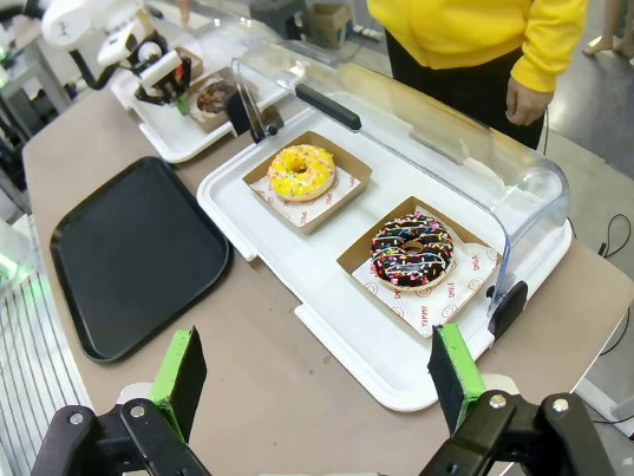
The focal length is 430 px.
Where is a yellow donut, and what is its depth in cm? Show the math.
Location: (302, 169)
Endpoints: (269, 180), (333, 164)
Span in pixels = √((333 − 269)² + (180 − 164)²) = 66 px
True span ≈ 8.8 cm
Depth = focal length × true span ÷ span in pixels = 430 × 8.8 ÷ 66 = 57.3 cm
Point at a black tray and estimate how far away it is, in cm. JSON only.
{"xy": [137, 252], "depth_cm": 59.6}
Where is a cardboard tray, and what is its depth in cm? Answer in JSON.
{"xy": [345, 160], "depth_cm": 59.6}
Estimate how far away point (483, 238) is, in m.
0.48
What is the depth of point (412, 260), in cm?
47.2
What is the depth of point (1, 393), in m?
0.61
